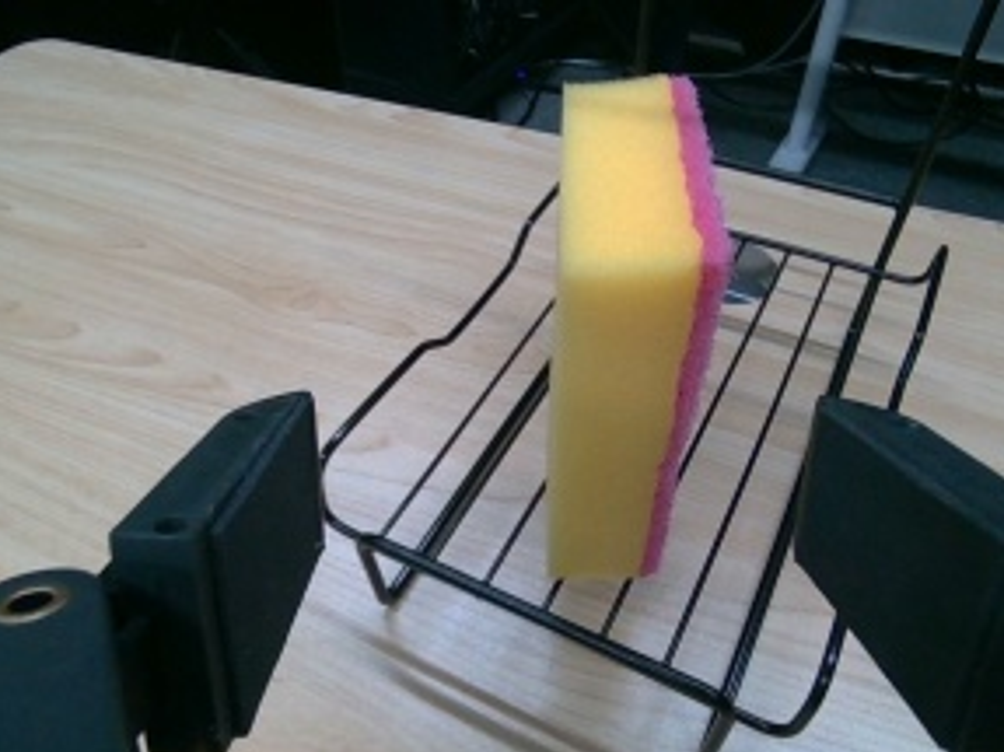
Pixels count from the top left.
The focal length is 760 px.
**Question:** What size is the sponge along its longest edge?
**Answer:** approximately 12.2 centimetres

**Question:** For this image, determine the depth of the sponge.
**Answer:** approximately 13.4 centimetres

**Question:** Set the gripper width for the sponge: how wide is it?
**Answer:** approximately 2.8 centimetres

